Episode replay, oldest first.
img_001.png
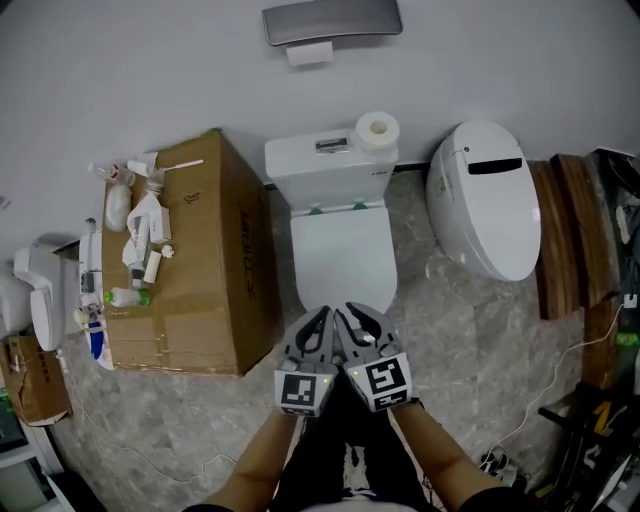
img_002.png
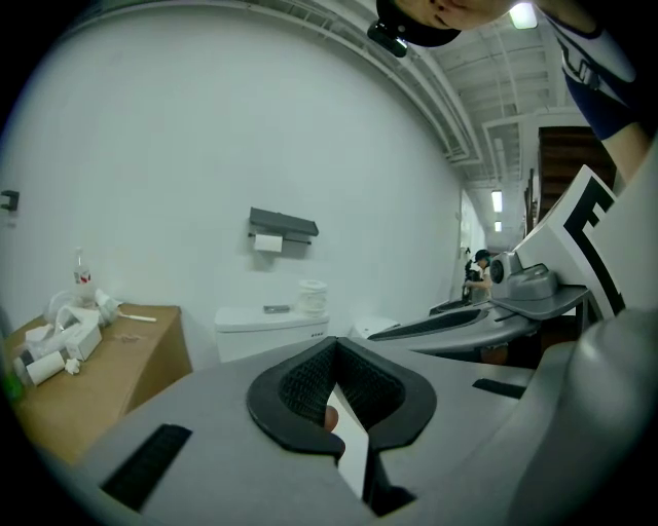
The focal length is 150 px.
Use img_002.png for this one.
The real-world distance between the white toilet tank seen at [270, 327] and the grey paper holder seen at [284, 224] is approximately three hundred eighty-one millimetres.
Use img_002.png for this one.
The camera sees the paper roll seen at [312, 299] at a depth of four hundred seventy-five millimetres.
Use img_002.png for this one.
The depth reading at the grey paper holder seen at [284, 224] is five hundred eighty-eight millimetres.
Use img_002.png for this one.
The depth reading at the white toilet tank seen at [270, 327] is four hundred nine millimetres.
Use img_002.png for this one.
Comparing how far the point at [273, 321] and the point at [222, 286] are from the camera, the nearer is the point at [273, 321].
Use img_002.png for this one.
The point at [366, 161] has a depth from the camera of eight hundred eighty-three millimetres.
